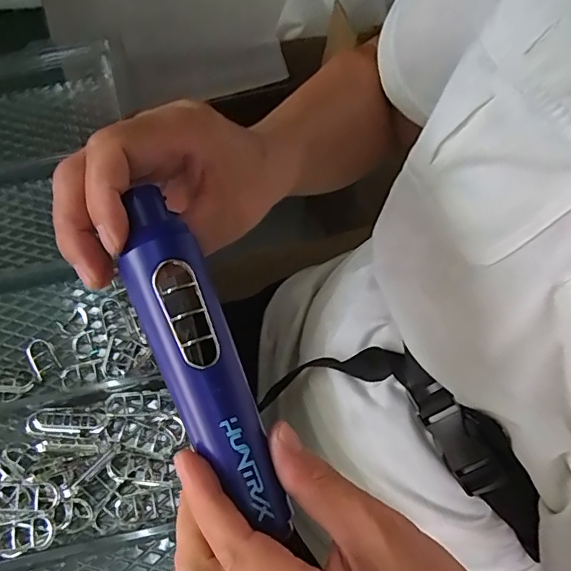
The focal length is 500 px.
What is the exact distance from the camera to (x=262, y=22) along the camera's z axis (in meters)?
1.06

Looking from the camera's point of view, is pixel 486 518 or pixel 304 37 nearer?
pixel 486 518

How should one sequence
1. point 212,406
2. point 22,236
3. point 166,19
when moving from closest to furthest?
point 212,406 < point 22,236 < point 166,19

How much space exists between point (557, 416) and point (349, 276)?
204 millimetres

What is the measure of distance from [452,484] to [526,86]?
0.735ft

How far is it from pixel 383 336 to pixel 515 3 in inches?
7.78

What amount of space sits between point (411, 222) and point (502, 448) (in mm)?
148

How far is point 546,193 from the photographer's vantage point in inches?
11.17

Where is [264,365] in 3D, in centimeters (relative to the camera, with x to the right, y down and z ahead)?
(-2.6, 8.6, 51.1)

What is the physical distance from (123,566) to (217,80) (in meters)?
0.90

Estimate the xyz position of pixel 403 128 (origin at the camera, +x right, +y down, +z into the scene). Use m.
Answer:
(0.096, -0.132, 0.488)

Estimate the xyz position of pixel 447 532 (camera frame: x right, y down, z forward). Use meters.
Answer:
(0.104, 0.166, 0.333)

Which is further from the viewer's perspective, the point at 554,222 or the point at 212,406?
the point at 554,222

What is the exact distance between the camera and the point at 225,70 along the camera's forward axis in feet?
3.32

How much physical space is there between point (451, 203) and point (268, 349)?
0.26 m

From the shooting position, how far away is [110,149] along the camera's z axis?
214mm

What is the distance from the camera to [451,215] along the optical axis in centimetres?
31.6

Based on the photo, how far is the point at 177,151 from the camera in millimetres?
234

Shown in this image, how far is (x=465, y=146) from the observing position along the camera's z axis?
290 millimetres

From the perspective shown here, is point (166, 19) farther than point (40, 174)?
Yes

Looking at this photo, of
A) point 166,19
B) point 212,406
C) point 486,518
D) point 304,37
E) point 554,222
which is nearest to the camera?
point 212,406

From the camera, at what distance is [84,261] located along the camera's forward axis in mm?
218

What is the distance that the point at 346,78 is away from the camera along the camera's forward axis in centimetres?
44.2
